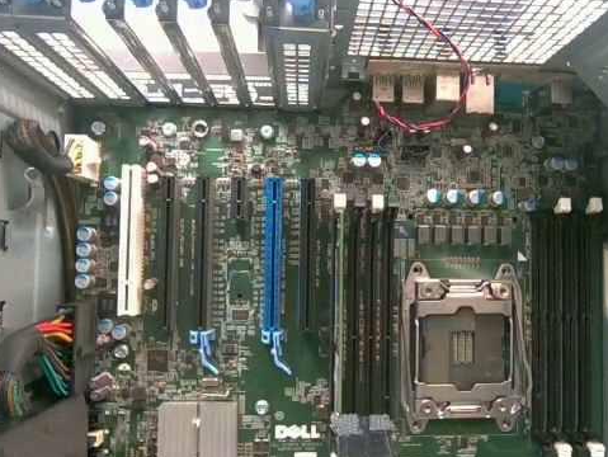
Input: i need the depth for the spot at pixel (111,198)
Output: around 297 mm
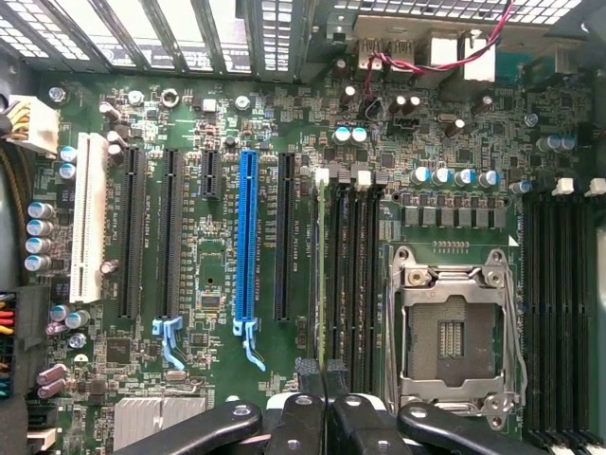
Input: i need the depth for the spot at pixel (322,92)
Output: around 213 mm
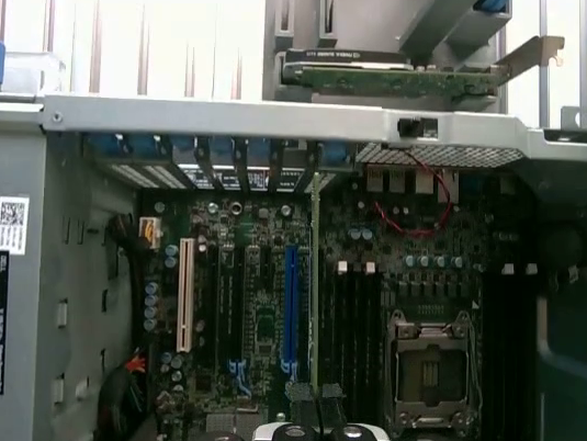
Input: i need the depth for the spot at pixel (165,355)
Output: around 327 mm
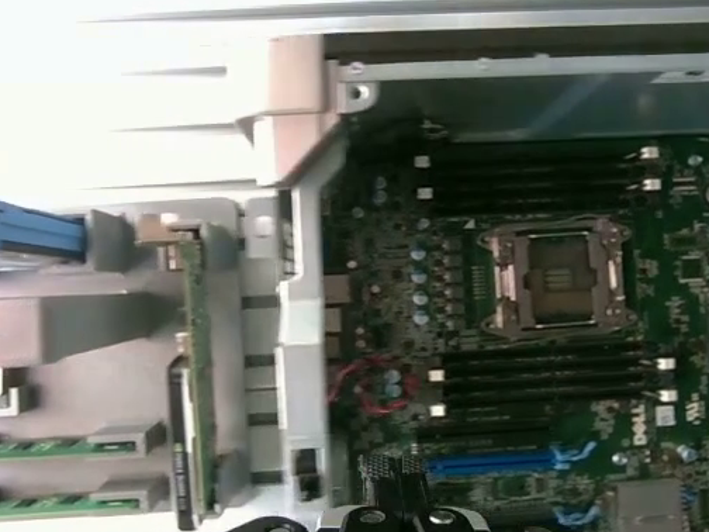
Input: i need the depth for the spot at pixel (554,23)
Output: around 385 mm
